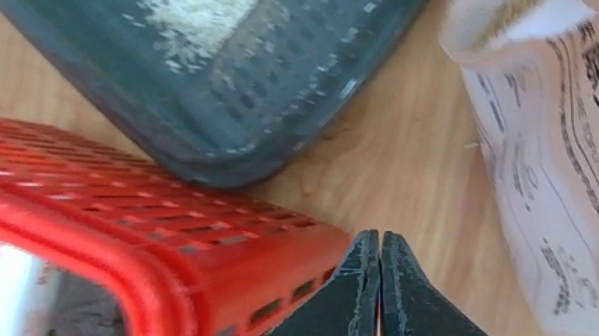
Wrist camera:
Operator: Horizontal alignment with the litter box at pixel column 223, row 119 requires moving which way, left or right?
Robot: Left
Operator: If I'm looking through this camera, how far away is the litter box at pixel column 223, row 119? (in cm)
Robot: Approx. 33.5 cm
